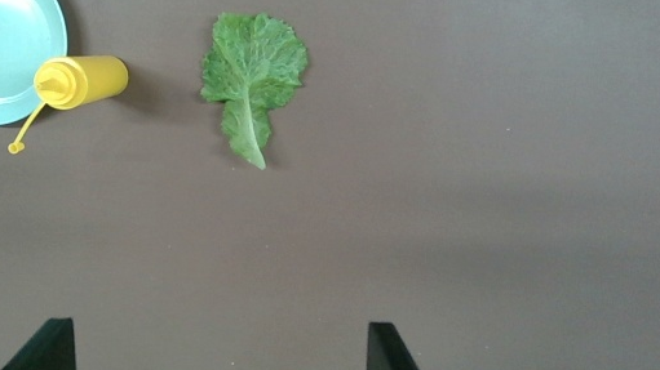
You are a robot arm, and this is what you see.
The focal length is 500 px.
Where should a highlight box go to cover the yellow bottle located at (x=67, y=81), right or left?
left
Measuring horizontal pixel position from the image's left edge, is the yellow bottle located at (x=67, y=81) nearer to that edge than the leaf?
yes
